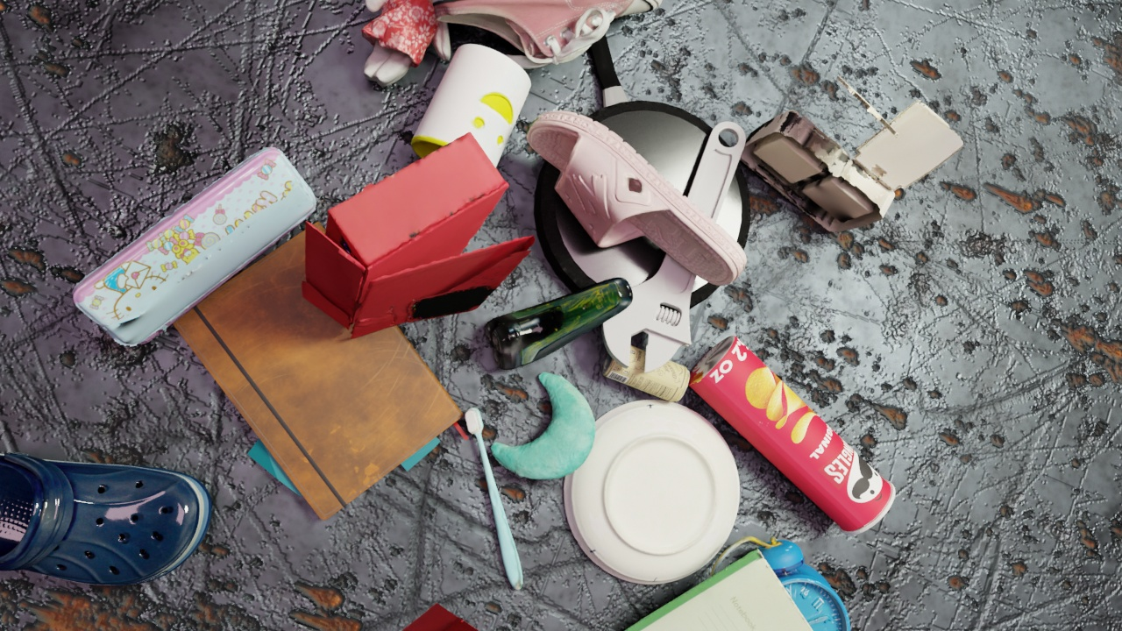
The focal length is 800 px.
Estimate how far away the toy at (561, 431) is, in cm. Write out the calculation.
Edge pixels: (578, 389), (519, 476)
Real size across the line of sight ≈ 10.2 cm
Apparent size = √((578 − 519)² + (476 − 389)²) = 105 px
Distance = focal length × real size / apparent size = 800 × 10.2 / 105 = 77.7 cm
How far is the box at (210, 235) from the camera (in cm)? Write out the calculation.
Edge pixels: (96, 323), (298, 172)
Real size across the line of sight ≈ 22.7 cm
Apparent size = √((298 − 96)² + (323 − 172)²) = 252 px
Distance = focal length × real size / apparent size = 800 × 22.7 / 252 = 72.1 cm
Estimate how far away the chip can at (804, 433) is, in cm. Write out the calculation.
Edge pixels: (703, 355), (879, 521)
Real size across the line of sight ≈ 24.1 cm
Apparent size = √((879 − 703)² + (521 − 355)²) = 242 px
Distance = focal length × real size / apparent size = 800 × 24.1 / 242 = 79.7 cm
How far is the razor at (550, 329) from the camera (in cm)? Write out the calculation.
Edge pixels: (491, 346), (632, 298)
Real size across the line of sight ≈ 14.1 cm
Apparent size = √((632 − 491)² + (346 − 298)²) = 149 px
Distance = focal length × real size / apparent size = 800 × 14.1 / 149 = 75.7 cm
